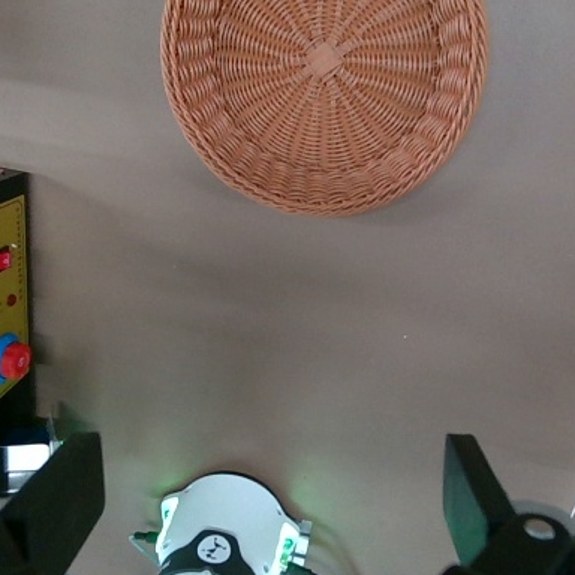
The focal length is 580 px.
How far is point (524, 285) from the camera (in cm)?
62.7
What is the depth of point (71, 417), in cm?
75.7
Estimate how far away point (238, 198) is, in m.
0.631
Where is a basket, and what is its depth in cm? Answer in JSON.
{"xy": [325, 27], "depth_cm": 55.6}
